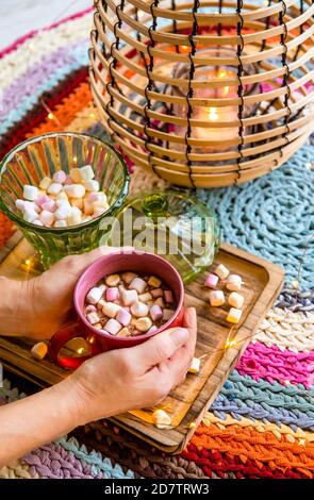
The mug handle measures 4 cm across.
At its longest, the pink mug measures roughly 12 cm.
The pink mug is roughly 7 cm across.
